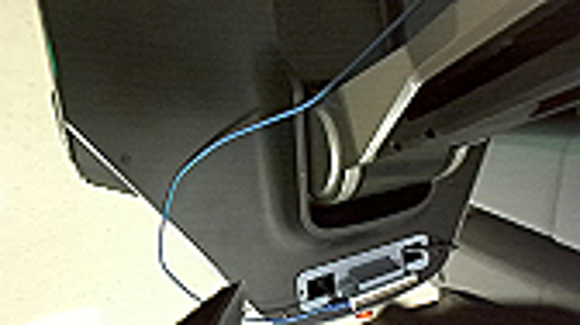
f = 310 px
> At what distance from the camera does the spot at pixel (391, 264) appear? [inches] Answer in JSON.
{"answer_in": 17.8}
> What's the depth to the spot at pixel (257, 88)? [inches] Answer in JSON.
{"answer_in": 13.7}
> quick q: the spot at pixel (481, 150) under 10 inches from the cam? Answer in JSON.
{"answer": false}
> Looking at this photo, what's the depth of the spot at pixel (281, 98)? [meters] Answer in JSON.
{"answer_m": 0.349}
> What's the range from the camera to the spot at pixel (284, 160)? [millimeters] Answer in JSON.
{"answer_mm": 357}
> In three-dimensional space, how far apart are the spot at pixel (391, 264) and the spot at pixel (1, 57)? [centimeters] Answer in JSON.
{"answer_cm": 69.6}
